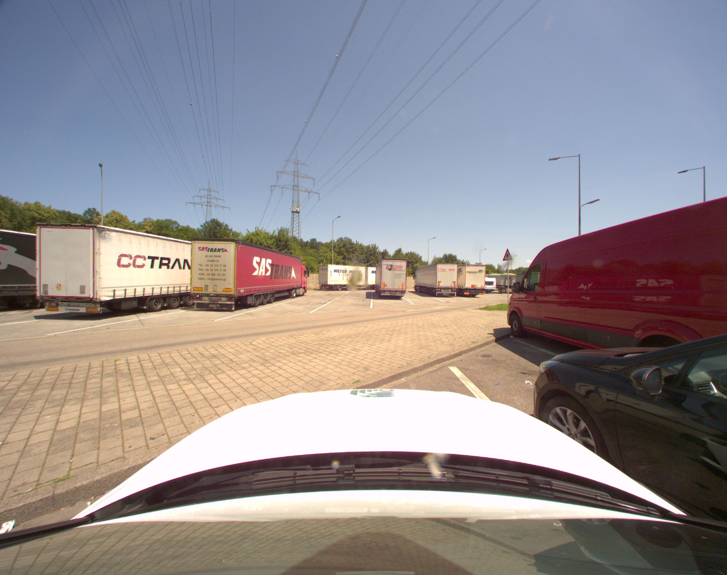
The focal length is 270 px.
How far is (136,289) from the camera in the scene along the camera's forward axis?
1333 centimetres

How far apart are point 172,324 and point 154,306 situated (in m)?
4.97

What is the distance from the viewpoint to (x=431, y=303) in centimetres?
2323

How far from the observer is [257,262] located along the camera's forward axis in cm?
1778

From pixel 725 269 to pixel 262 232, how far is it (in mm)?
47245

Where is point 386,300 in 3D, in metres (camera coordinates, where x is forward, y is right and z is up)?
(25.56, 1.71, -1.37)

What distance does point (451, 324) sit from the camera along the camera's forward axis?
9594mm

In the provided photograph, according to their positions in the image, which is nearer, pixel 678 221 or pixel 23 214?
pixel 678 221

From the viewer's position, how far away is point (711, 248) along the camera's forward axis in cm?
319

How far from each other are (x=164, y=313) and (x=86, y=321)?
2884 millimetres

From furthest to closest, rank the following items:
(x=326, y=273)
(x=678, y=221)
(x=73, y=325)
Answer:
(x=326, y=273) > (x=73, y=325) > (x=678, y=221)

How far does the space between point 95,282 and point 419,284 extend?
3729cm

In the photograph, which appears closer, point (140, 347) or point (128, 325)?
point (140, 347)

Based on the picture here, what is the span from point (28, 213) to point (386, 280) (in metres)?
106

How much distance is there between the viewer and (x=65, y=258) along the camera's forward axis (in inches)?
452

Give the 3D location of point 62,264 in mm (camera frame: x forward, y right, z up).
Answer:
(11436, -12887, 891)

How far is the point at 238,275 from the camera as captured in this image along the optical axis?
15.4 m

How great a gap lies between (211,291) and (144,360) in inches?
436

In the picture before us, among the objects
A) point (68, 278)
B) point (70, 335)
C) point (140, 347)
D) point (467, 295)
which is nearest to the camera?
point (140, 347)

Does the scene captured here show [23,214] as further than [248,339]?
Yes

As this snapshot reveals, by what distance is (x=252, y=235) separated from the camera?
44435mm

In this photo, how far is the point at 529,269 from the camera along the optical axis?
24.5 ft

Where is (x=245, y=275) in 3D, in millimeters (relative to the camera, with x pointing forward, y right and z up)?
(16206, -7347, 627)
